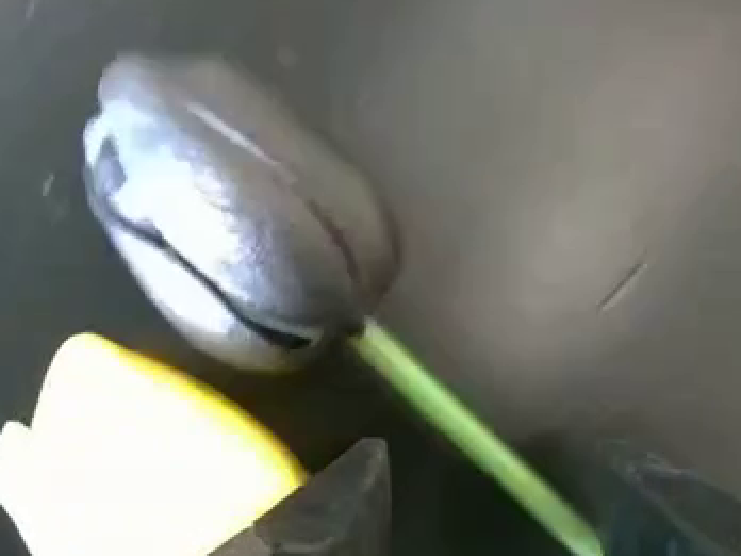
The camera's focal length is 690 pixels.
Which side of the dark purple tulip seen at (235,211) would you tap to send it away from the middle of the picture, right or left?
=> Right.
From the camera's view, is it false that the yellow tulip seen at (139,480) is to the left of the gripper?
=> No.
